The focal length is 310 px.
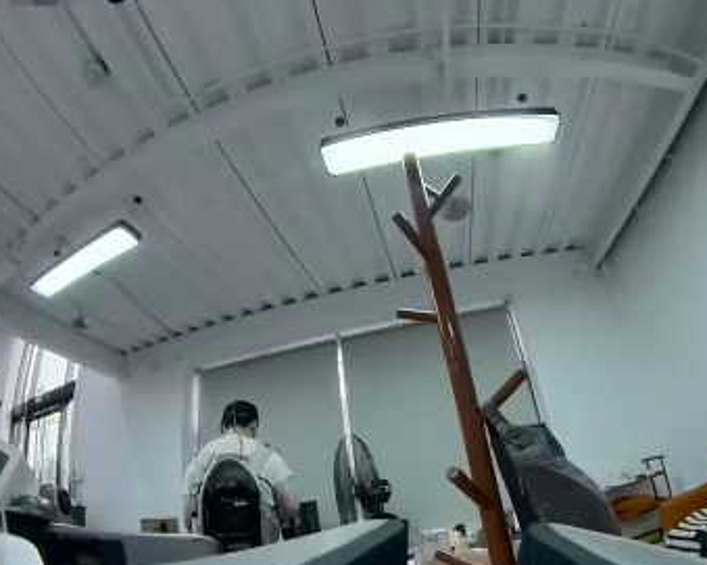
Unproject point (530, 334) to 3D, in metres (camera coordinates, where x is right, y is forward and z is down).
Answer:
(1.512, 2.417, 0.401)

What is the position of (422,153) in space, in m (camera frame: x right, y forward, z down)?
(0.304, 1.563, -0.645)

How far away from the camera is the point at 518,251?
2.757 m

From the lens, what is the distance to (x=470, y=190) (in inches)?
87.07

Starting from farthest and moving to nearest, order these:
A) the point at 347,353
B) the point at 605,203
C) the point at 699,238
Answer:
the point at 347,353, the point at 605,203, the point at 699,238

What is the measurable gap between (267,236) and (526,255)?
7.500 feet

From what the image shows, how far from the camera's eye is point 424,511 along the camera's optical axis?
209.3 centimetres

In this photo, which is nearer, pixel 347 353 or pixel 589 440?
pixel 589 440

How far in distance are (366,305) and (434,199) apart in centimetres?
251.6

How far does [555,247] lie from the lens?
2.676 meters

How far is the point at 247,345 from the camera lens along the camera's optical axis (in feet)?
11.042

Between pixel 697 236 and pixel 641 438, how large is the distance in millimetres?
1678

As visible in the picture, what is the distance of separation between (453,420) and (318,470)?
1.314 metres

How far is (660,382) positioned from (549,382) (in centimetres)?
98.2

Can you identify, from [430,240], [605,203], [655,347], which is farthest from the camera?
[605,203]

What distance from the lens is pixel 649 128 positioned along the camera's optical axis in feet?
4.935

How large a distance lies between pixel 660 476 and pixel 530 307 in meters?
1.858

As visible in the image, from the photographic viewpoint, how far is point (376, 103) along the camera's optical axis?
1741 mm

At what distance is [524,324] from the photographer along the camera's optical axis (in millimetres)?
2488

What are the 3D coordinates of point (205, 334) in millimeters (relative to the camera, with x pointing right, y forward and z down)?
(-1640, 3562, 499)

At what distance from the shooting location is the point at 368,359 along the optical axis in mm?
2999

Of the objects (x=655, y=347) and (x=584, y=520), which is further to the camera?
(x=655, y=347)

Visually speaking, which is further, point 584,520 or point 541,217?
point 541,217
